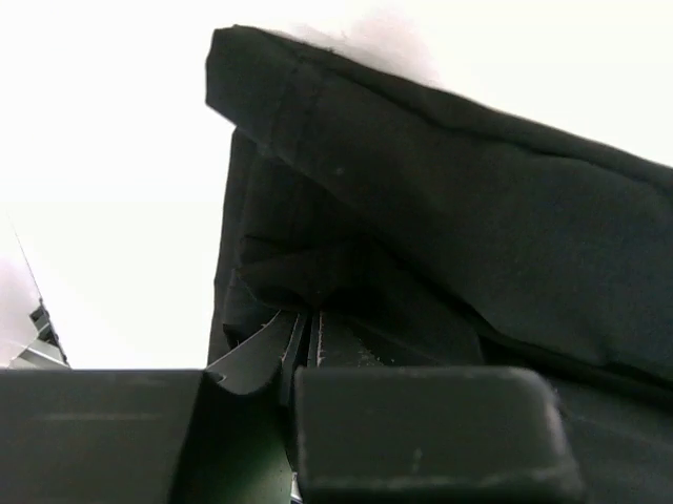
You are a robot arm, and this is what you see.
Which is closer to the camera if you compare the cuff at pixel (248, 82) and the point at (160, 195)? cuff at pixel (248, 82)
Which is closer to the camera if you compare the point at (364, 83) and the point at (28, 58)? point at (364, 83)
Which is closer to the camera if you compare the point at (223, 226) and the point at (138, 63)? point at (138, 63)
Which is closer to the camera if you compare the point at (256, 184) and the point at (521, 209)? point at (521, 209)
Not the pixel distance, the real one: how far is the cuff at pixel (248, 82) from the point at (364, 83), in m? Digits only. 0.031
